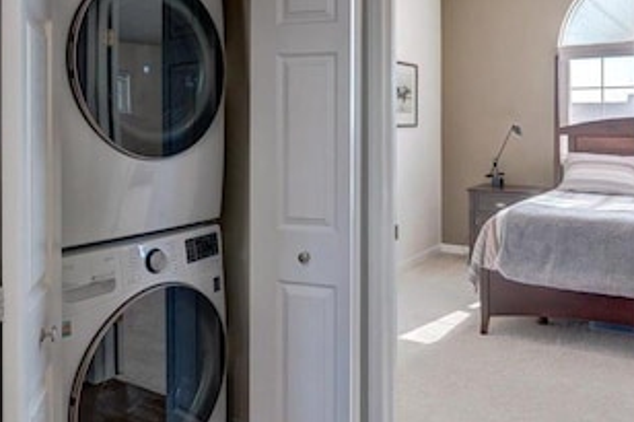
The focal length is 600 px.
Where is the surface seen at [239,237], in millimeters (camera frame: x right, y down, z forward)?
(-333, 105, 2718)

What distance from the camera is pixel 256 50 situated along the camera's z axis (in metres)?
2.22

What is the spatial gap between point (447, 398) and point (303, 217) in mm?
1555

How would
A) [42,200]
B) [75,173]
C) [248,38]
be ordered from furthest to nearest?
[248,38] → [75,173] → [42,200]

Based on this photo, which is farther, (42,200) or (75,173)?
(75,173)

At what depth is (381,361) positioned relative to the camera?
2449 millimetres

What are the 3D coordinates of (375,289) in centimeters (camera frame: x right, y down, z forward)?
(24, 30, 241)

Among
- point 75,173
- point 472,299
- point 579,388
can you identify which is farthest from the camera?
point 472,299

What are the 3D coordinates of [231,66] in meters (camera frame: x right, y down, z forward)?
(-0.37, -0.64, 2.64)

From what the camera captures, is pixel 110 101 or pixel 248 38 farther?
pixel 248 38

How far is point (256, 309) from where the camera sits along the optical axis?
7.71ft

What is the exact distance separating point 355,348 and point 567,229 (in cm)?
215

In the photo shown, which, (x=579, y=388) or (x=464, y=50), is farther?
(x=464, y=50)

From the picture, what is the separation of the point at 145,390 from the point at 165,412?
0.47ft

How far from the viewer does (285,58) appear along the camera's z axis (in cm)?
217

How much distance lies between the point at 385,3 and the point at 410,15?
3.87 meters

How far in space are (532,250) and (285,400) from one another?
2.19m

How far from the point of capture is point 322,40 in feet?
6.88

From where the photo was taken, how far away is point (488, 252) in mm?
4043

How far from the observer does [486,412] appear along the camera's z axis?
3052 millimetres

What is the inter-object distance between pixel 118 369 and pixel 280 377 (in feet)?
1.97

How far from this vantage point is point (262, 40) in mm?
2199

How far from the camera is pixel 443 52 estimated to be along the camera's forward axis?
257 inches
